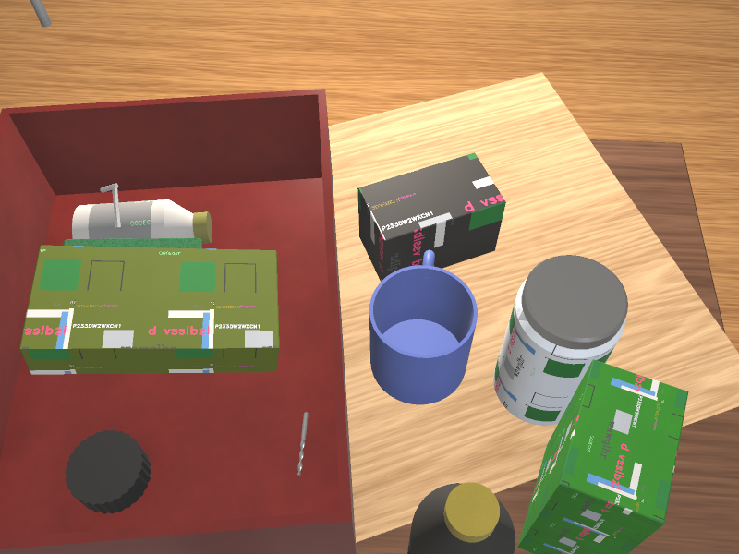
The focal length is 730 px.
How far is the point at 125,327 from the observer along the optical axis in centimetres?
52.5

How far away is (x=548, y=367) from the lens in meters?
0.532

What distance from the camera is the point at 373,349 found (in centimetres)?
60.6

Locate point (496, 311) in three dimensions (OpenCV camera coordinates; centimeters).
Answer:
(12.0, 3.3, 68.6)

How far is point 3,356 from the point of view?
0.627m

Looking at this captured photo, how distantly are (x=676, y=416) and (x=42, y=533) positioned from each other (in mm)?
481

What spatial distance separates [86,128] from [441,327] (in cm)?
38.6

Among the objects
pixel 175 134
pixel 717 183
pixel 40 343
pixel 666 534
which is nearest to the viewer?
pixel 40 343

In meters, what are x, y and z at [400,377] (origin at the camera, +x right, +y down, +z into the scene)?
(0.025, 0.082, 0.598)

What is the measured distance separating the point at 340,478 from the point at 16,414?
0.326 metres

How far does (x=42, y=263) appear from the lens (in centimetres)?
54.4

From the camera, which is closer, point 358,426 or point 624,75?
point 358,426

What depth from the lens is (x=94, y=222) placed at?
26.47 inches

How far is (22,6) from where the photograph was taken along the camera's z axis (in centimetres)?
206.0

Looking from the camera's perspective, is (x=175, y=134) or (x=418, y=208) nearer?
(x=418, y=208)

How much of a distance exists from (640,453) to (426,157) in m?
0.436

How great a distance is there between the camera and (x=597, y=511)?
0.447m
